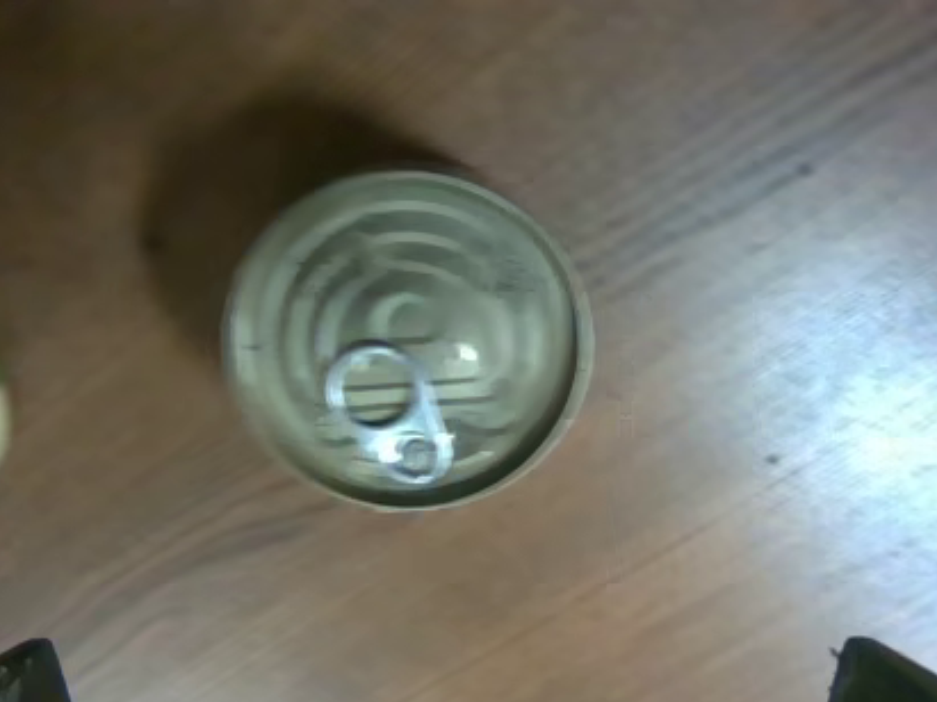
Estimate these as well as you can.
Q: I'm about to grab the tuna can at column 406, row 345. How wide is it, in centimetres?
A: 7.6 cm
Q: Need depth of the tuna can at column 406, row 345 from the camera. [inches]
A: 6.3 in
